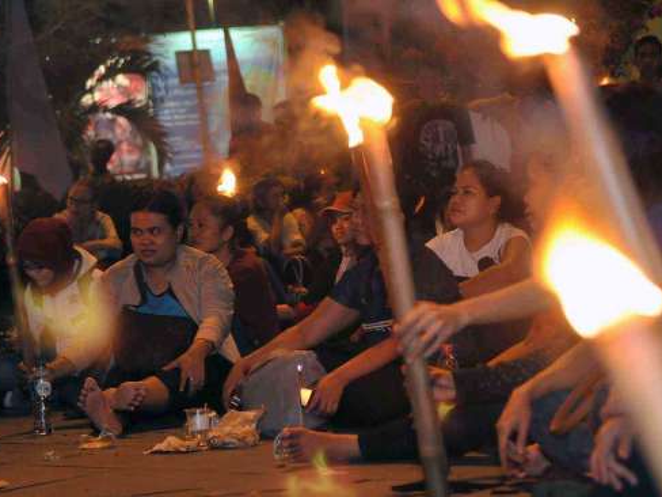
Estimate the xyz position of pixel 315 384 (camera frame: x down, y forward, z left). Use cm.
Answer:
(68, 799, 8)

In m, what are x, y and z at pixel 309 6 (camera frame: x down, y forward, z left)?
(-3.90, 25.72, 0.34)

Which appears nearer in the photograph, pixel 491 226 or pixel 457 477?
pixel 457 477

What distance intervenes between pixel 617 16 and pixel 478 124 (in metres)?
2.26

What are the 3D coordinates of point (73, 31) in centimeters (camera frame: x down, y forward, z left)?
(-385, 2842, 457)

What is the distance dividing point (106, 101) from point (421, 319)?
80.1 ft

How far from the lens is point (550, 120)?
5.88 meters

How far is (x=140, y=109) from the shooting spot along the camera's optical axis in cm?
2715

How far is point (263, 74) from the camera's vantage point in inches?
1106

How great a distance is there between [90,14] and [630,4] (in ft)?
64.6

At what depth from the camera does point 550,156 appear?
5.42 metres

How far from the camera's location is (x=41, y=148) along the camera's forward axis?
14055mm

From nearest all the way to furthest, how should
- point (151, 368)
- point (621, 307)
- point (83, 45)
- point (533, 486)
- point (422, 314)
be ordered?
point (621, 307), point (422, 314), point (533, 486), point (151, 368), point (83, 45)

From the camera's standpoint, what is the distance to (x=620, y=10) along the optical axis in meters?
11.0

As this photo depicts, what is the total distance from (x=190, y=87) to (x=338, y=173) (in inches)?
608

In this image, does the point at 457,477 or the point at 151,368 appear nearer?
the point at 457,477

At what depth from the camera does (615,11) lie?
10971 millimetres

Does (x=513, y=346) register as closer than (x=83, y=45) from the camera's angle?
Yes

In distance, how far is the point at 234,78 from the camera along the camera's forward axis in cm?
1758

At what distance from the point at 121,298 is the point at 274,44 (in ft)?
62.7

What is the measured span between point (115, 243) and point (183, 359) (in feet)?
13.9

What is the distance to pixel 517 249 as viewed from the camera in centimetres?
729

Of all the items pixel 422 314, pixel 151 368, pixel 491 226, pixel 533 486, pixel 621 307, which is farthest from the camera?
pixel 151 368
